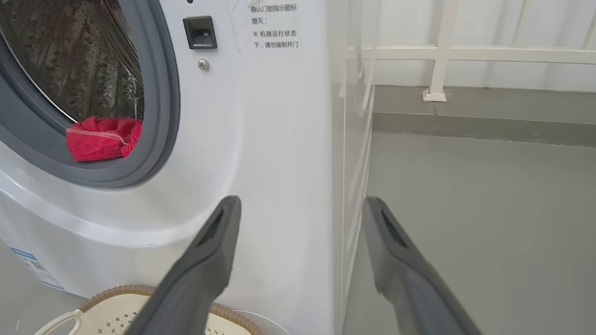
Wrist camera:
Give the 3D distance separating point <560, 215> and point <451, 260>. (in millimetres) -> 305
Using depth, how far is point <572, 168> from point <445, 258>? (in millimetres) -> 527
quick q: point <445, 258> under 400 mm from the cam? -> no
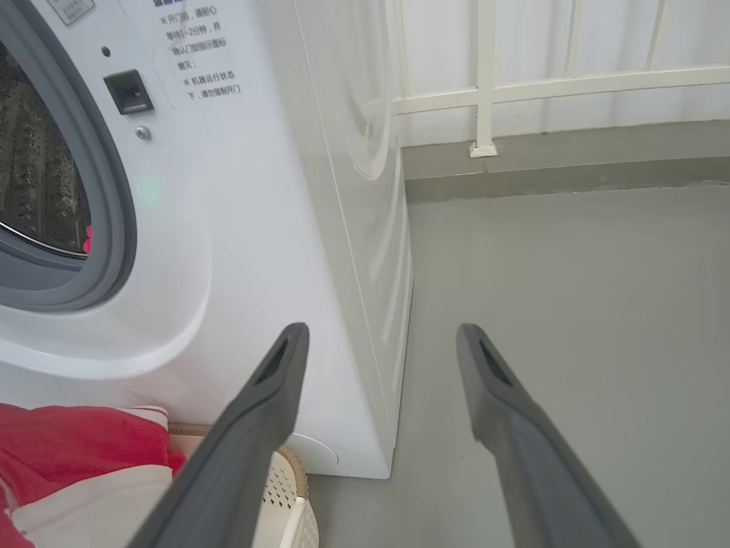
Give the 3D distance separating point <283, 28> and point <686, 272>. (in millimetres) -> 816
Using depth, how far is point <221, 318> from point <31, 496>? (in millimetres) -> 179
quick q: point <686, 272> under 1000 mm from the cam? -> yes
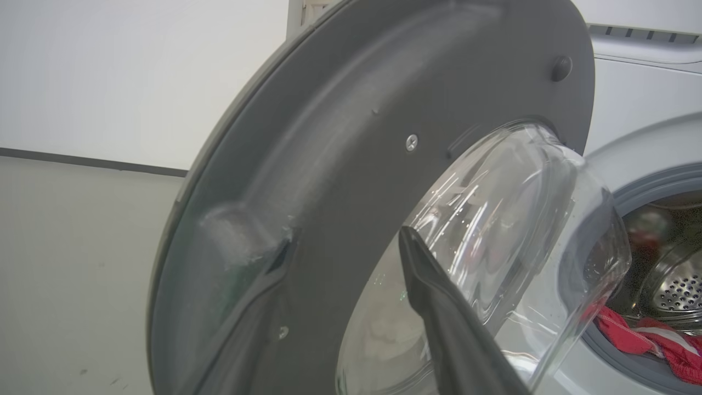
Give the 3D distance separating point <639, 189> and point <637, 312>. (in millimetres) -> 228
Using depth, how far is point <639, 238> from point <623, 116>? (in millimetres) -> 197
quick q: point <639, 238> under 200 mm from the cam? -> no
